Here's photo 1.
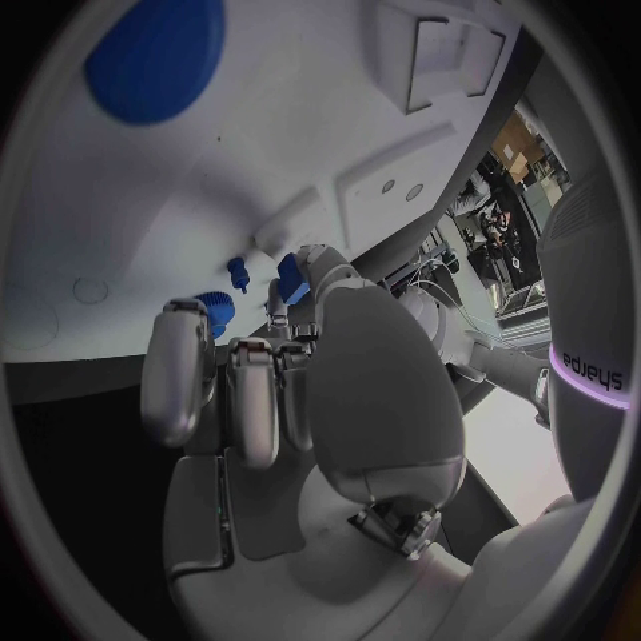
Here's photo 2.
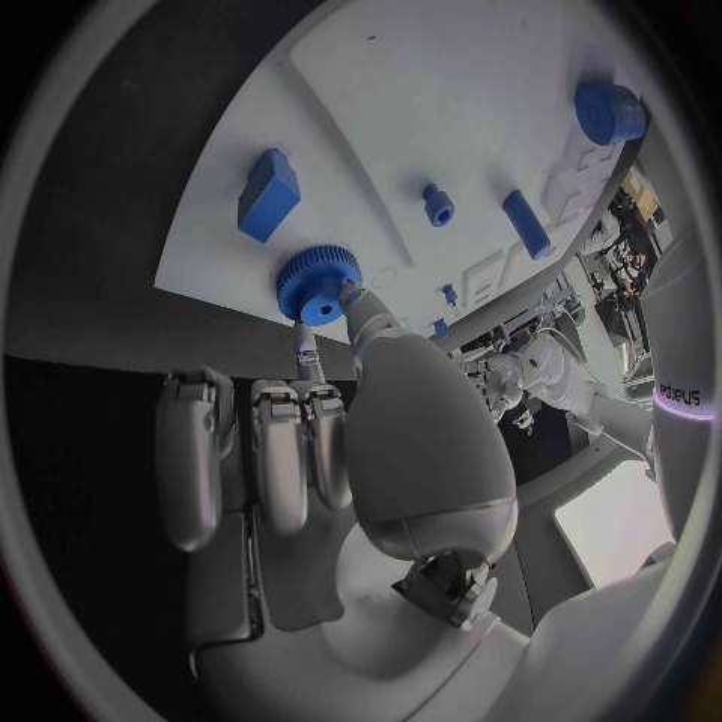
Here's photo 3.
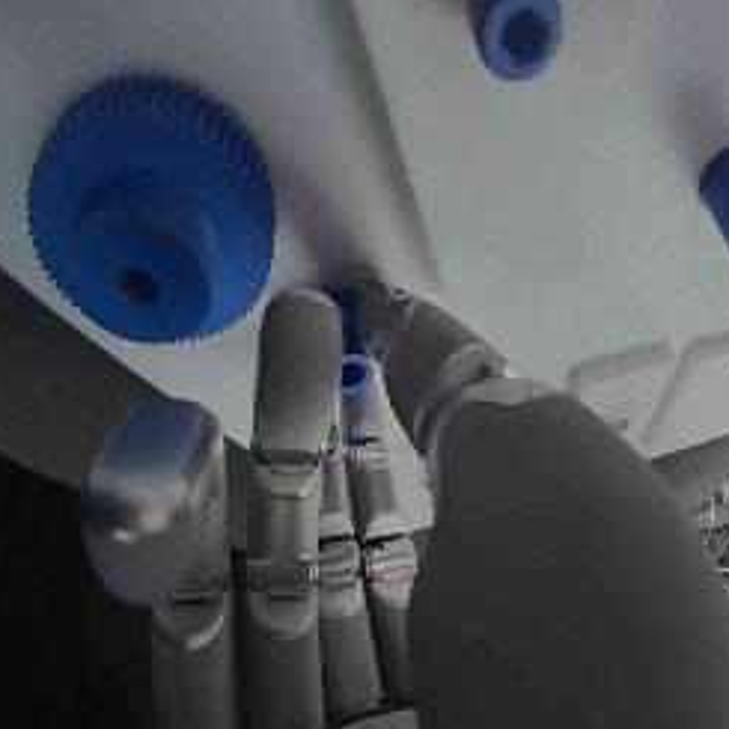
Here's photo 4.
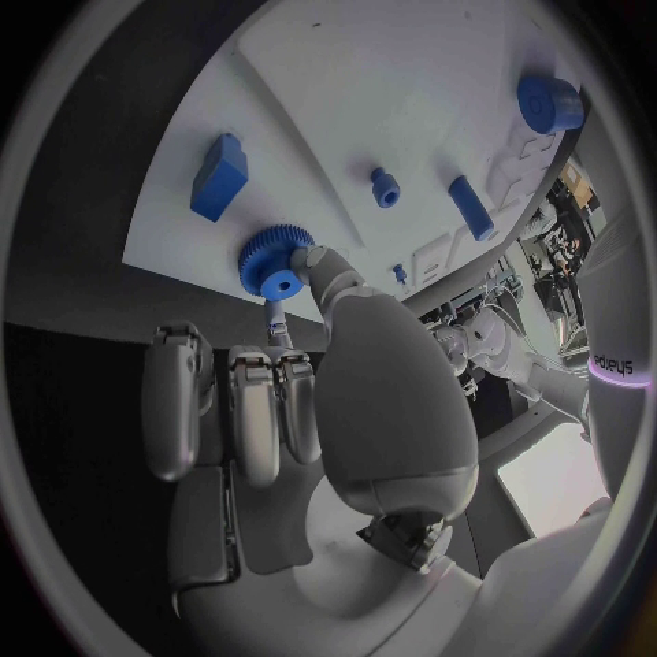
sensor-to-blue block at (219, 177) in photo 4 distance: 5 cm.
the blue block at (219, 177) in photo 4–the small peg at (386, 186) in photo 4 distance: 7 cm.
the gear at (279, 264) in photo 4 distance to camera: 12 cm.
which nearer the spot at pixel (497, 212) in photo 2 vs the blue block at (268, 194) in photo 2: The blue block at (268, 194) in photo 2.
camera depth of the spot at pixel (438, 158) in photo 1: 12 cm.
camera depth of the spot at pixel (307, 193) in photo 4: 10 cm.
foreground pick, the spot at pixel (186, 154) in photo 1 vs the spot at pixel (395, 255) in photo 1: The spot at pixel (186, 154) in photo 1.
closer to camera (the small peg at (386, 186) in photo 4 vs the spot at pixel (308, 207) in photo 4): The small peg at (386, 186) in photo 4.
